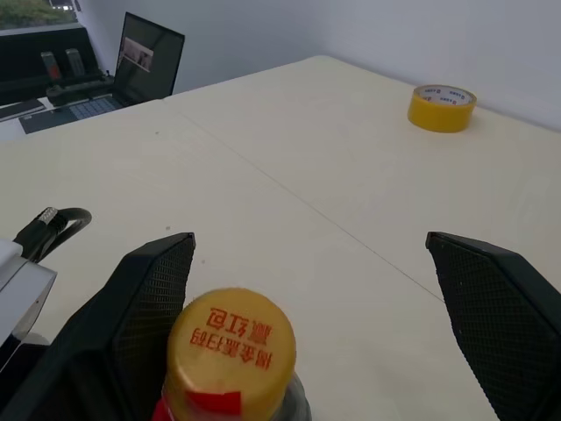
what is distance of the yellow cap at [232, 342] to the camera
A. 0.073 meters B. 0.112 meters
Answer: A. 0.073 meters
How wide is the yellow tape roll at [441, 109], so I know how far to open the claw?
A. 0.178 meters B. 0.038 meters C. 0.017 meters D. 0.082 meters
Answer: D. 0.082 meters
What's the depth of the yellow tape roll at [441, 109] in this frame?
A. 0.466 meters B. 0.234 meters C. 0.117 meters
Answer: A. 0.466 meters
